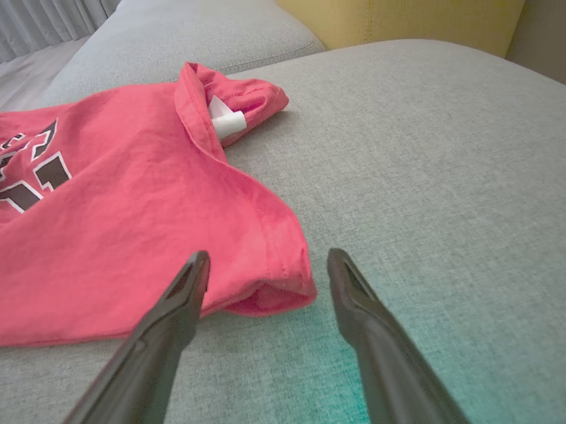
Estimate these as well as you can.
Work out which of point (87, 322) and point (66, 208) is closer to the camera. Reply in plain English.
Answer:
The closer one is point (87, 322).
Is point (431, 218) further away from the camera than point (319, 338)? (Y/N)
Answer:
Y
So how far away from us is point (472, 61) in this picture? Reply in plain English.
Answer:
Its depth is about 30.0 centimeters.
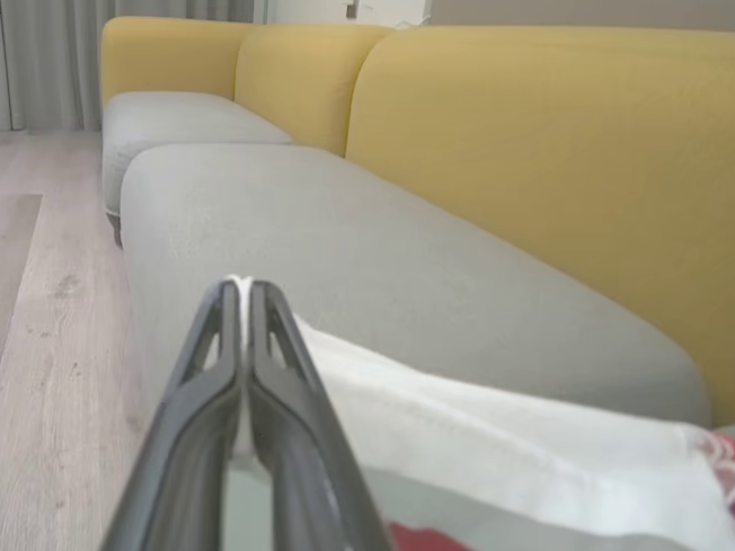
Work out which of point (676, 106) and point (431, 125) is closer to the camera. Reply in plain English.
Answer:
The closer one is point (676, 106).
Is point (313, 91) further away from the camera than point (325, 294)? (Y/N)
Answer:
Y
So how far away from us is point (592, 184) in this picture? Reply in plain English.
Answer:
Its depth is about 86.4 centimeters.
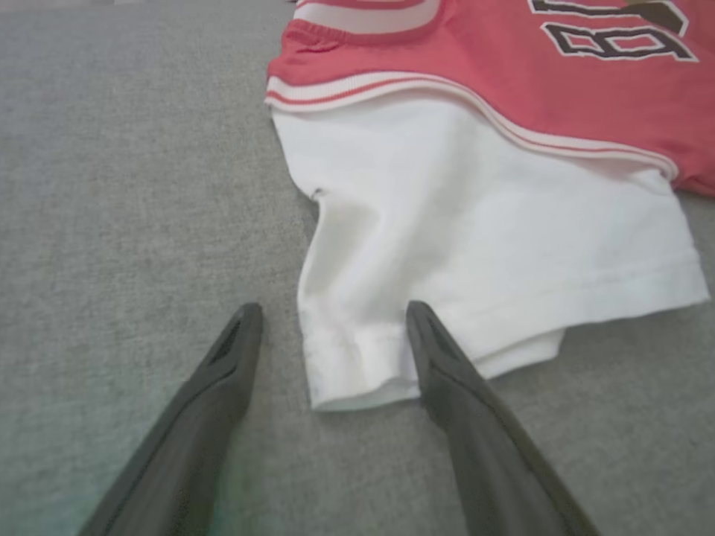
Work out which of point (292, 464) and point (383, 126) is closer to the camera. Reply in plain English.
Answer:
The closer one is point (292, 464).
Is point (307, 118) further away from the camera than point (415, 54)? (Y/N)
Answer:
N
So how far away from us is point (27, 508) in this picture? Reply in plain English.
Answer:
Its depth is about 6.2 centimeters.
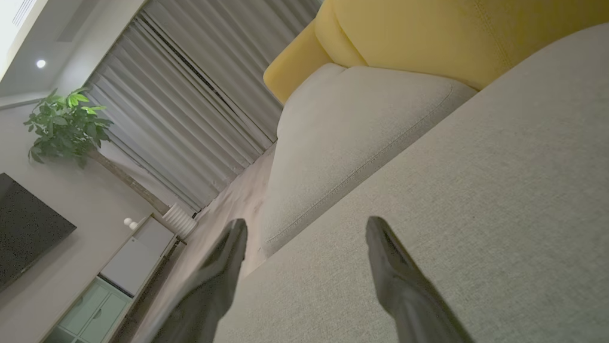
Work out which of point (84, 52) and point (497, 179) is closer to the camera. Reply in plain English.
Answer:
The closer one is point (497, 179).
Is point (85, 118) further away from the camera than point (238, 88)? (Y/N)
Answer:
N
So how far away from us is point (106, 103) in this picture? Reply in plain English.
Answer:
Its depth is about 362.0 centimeters.
